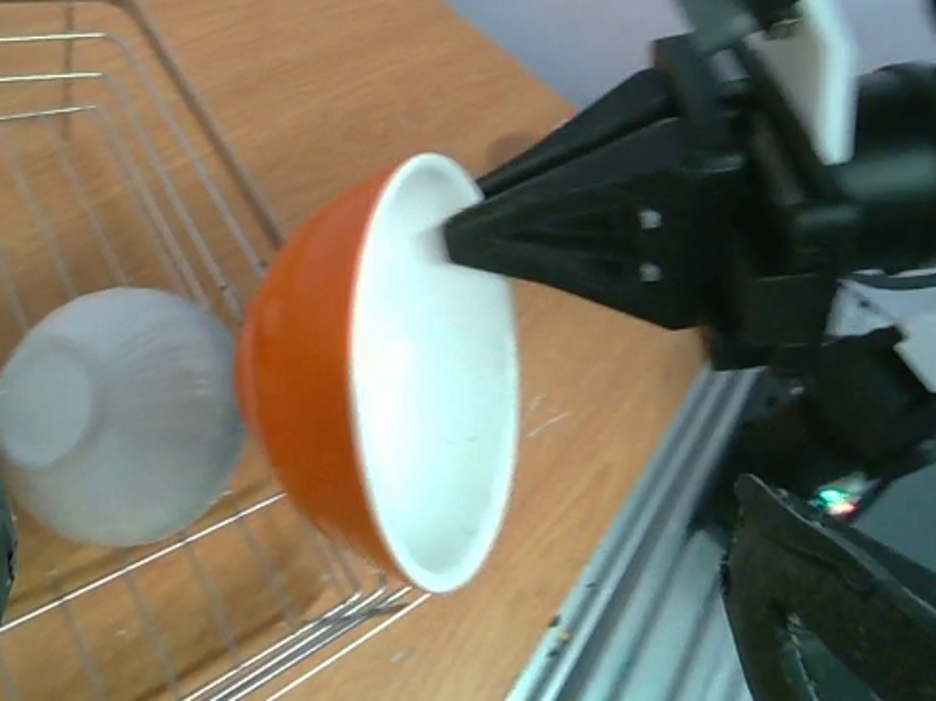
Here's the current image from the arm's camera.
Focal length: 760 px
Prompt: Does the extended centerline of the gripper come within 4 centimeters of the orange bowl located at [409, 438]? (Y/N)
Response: N

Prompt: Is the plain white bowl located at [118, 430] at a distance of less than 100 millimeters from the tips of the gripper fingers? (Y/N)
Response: N

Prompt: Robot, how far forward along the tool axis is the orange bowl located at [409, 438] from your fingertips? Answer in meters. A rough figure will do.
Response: Looks like 0.12 meters.

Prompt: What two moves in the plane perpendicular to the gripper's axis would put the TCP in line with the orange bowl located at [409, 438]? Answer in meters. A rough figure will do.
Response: To center the orange bowl located at [409, 438] on the tool axis, the gripper moves 0.01 meters right and 0.08 meters down.

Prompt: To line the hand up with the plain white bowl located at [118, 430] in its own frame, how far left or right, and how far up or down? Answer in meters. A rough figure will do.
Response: It's 0.10 meters left and 0.11 meters down in the gripper's frame.

